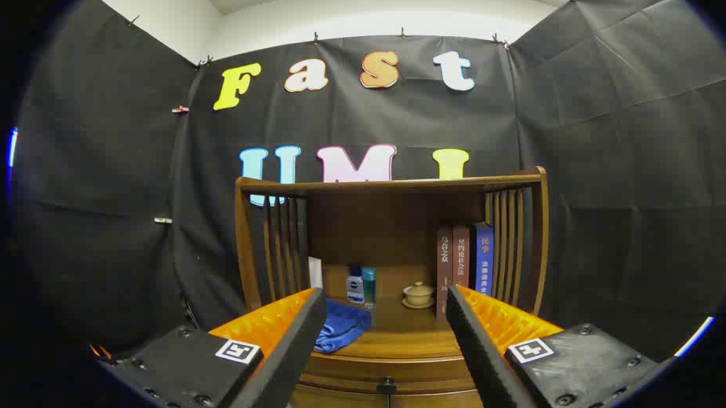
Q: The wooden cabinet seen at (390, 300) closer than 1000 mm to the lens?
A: yes
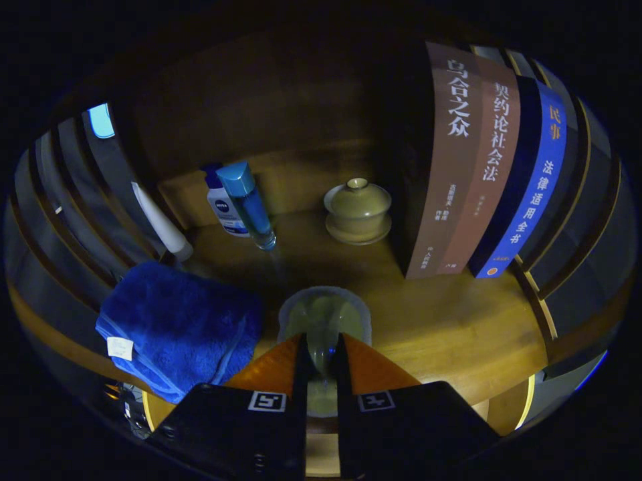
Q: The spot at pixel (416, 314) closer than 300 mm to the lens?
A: yes
